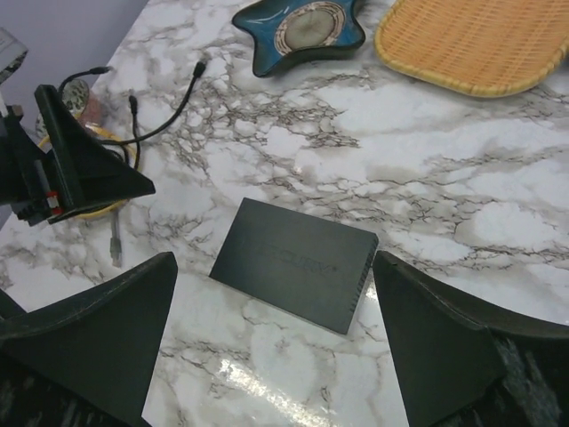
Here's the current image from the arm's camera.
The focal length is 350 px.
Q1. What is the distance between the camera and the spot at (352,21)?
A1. 42.7 cm

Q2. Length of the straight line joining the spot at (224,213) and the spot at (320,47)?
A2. 23.8 cm

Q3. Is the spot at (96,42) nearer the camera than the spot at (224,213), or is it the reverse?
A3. the spot at (224,213)

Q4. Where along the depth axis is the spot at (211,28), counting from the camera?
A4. 58.7 cm

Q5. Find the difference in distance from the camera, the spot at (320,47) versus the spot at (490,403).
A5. 36.6 cm

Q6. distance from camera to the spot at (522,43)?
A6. 36.4 cm

